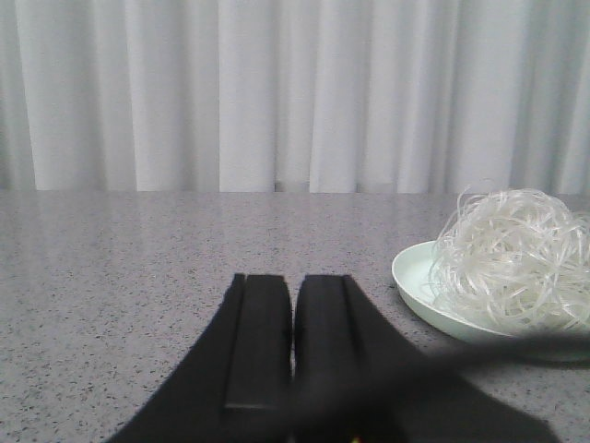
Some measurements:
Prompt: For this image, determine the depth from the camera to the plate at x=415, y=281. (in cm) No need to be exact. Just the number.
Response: 39

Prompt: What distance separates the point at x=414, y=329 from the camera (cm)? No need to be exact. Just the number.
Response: 33

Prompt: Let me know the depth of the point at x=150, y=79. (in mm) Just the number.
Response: 705

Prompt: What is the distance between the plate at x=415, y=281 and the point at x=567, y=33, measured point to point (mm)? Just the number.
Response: 551

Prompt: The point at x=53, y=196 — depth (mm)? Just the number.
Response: 726

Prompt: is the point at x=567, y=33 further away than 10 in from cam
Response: Yes

